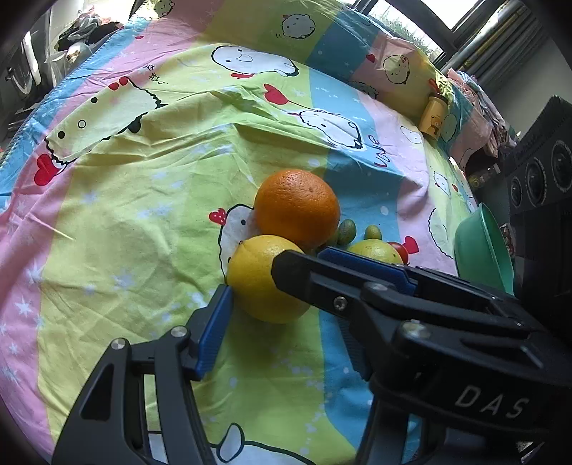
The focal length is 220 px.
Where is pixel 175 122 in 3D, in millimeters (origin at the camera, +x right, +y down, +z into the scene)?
(-108, -108, 172)

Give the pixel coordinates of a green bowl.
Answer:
(479, 250)

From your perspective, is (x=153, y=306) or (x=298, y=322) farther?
(x=298, y=322)

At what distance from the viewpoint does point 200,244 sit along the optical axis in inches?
4.78

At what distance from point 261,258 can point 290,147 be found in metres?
0.124

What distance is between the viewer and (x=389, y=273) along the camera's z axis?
0.101 metres

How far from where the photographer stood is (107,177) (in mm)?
134

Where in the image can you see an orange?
[297, 207]

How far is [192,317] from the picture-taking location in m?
0.086

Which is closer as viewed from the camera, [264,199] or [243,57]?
[264,199]

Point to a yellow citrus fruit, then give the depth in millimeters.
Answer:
(257, 286), 111 millimeters

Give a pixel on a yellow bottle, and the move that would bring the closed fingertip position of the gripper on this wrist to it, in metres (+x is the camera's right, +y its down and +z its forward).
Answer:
(433, 116), offset (0.393, -0.350, 0.300)

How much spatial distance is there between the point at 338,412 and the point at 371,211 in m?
0.205

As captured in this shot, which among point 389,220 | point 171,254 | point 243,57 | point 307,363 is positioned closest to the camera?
point 171,254

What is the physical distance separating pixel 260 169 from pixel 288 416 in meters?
0.197

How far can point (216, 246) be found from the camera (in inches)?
4.85

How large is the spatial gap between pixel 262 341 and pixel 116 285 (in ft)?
0.349

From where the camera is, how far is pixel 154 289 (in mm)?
110

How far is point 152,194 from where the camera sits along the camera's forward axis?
13.8 centimetres

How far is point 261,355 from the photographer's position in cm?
13.1

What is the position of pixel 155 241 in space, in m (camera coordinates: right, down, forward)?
(-0.083, 0.005, 0.120)
